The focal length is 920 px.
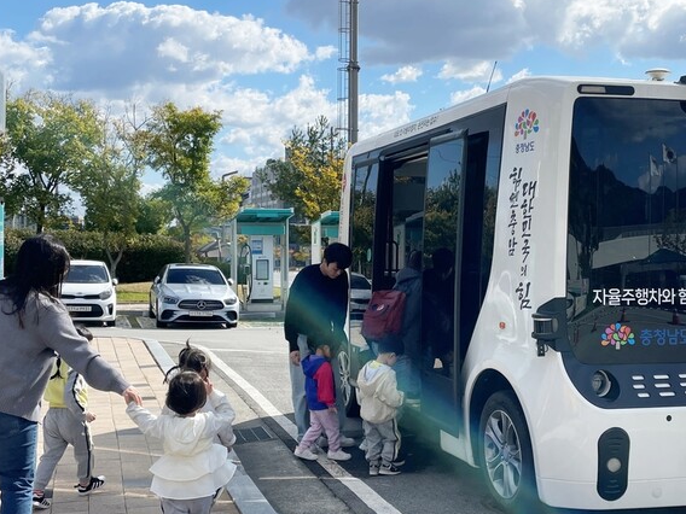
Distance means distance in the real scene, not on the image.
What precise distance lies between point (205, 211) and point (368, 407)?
29.3 m

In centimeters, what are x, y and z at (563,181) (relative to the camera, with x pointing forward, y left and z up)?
(520, -126, 43)

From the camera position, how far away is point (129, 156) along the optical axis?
115ft

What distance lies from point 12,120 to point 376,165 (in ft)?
93.2

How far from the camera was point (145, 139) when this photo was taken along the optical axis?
3486 cm

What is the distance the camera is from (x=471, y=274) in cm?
615

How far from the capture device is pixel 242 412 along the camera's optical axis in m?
9.82

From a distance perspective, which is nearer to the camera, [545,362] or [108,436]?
[545,362]

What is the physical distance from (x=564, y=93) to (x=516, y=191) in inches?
26.1

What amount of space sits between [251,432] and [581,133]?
472 centimetres

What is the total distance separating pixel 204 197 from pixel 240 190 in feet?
9.90

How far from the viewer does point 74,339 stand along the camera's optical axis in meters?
4.31

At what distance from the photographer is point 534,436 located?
5243 mm

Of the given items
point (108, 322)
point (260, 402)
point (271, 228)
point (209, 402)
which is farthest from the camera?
point (271, 228)

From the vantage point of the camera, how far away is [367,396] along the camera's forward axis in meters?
6.66

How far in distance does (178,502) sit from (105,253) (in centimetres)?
3951

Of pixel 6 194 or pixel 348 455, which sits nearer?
pixel 348 455

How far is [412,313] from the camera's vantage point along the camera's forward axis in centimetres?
693

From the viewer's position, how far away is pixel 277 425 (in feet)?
29.5

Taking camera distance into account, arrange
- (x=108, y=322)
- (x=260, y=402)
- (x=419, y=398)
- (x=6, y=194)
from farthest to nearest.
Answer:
(x=6, y=194) > (x=108, y=322) > (x=260, y=402) > (x=419, y=398)

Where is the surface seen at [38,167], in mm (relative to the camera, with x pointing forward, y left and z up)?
(34007, 10939, 3228)

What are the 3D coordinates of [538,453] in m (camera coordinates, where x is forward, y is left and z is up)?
(5.22, -1.12, -1.13)
